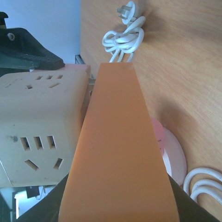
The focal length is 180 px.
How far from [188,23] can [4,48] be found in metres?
0.197

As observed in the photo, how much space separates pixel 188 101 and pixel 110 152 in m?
0.194

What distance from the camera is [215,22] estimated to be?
0.589 ft

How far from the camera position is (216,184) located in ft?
0.678

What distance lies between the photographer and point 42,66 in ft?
0.494

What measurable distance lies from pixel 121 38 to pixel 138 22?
38 mm

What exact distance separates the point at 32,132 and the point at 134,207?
0.059m

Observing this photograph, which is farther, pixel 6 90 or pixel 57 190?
pixel 6 90

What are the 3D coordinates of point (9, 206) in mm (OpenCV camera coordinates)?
(-1644, 1556, 2984)

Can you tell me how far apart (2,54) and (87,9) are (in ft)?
1.587

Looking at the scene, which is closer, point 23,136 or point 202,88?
point 23,136

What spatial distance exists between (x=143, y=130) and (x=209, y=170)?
178mm

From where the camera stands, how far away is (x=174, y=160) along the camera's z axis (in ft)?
0.818

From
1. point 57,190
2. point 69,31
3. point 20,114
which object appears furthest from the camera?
point 69,31

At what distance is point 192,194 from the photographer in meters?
0.236

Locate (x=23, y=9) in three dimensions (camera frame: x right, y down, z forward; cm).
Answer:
(-29.9, -34.5, 62.2)

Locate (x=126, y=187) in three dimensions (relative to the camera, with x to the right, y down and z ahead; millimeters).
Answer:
(5, 25, 59)

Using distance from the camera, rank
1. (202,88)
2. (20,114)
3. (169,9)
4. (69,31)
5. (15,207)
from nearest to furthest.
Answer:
(20,114) < (202,88) < (169,9) < (69,31) < (15,207)

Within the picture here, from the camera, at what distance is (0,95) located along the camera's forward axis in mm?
99

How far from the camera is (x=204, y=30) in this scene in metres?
0.193

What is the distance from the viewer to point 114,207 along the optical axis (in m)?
0.054

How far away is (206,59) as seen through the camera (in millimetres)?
198
